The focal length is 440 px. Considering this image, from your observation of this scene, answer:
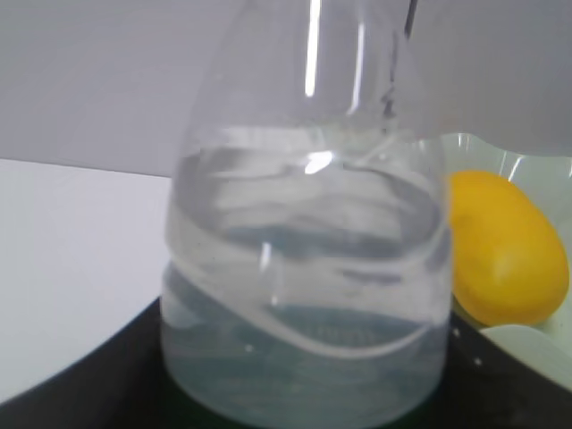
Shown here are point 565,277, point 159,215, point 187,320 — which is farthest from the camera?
point 159,215

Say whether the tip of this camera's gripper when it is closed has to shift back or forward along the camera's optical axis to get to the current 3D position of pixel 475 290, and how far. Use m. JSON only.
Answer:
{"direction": "forward", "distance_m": 0.074}

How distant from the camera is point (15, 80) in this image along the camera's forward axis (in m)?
0.31

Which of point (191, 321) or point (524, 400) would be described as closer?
point (524, 400)

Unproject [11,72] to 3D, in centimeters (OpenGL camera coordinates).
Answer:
(-18.9, 8.5, -30.5)

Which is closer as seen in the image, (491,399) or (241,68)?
(491,399)

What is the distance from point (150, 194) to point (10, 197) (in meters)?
0.08

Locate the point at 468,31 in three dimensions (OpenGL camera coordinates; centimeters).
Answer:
(11.4, 10.3, -27.6)

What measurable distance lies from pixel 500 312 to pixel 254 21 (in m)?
0.22

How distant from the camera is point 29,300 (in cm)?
19.7

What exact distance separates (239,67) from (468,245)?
0.613 ft

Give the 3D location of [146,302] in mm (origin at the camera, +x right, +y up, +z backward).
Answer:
(-64, -49, -203)

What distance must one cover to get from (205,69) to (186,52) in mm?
16

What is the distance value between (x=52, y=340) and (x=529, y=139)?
31.2 centimetres

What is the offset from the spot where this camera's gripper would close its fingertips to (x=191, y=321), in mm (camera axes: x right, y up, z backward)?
(-27, -1, 5)

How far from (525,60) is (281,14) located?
159 mm

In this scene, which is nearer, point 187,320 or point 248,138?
point 187,320

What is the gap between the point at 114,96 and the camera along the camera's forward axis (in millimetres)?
308

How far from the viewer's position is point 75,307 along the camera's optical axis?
19.6 centimetres

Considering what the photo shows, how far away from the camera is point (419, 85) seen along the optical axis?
299 millimetres

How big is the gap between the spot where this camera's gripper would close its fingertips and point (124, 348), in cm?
4.9

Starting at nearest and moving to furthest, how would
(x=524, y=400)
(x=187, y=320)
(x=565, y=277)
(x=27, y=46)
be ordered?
(x=524, y=400), (x=187, y=320), (x=565, y=277), (x=27, y=46)

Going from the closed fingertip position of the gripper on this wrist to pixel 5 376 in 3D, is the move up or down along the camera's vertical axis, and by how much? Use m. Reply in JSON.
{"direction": "down", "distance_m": 0.034}

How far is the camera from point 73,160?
13.12 inches

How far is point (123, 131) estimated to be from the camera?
32.1 cm

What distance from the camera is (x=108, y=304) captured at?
20.0 centimetres

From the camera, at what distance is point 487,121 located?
0.31 m
